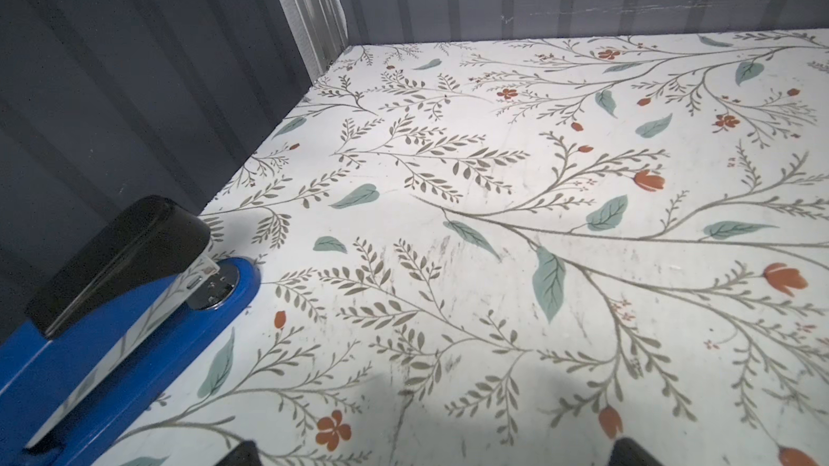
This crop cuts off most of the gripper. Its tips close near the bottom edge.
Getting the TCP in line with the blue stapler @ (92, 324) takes 13.4 cm to the left and 0.3 cm up.
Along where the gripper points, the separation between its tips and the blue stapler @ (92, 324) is 5.4 cm.
